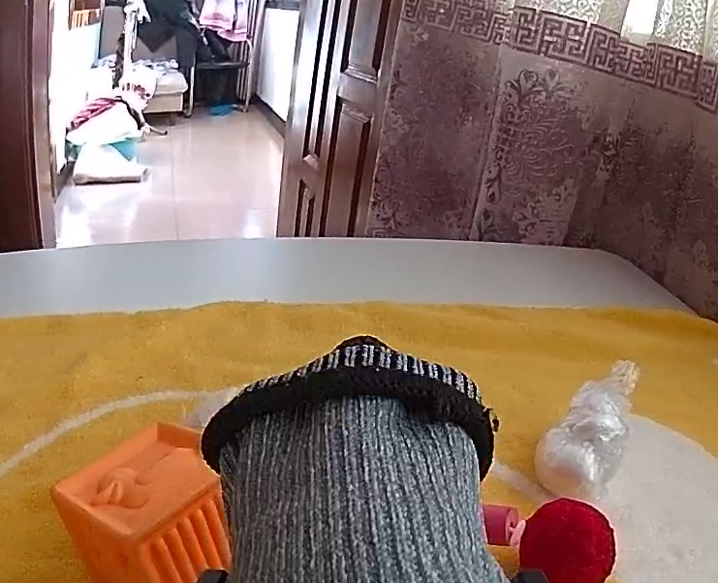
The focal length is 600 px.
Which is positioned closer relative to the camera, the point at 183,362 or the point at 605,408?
the point at 605,408

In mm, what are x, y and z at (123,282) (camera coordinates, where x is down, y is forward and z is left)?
(-13, 435, 180)

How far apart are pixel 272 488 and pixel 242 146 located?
12.462 ft

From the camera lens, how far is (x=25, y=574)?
0.189m

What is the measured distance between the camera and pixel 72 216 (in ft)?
8.178

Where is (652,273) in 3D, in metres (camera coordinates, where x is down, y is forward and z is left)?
(-0.032, 0.594, -0.315)

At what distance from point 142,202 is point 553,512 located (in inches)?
107.88

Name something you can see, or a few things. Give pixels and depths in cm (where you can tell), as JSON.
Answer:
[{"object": "clear plastic wrap", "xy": [587, 439]}, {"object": "orange ribbed cube", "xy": [141, 531], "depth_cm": 15.4}, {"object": "red pompom", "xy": [568, 545], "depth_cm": 19.9}]

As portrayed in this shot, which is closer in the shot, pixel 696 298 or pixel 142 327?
pixel 142 327

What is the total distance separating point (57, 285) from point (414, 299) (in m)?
0.278

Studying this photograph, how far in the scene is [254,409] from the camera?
111mm

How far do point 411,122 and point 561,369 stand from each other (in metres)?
0.578

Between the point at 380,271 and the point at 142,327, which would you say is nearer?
the point at 142,327

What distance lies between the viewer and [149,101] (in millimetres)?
3835

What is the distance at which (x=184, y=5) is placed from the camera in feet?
12.986

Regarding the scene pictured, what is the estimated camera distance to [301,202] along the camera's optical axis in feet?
5.196

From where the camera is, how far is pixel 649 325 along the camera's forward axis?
0.458m

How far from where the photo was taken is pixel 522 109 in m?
0.582
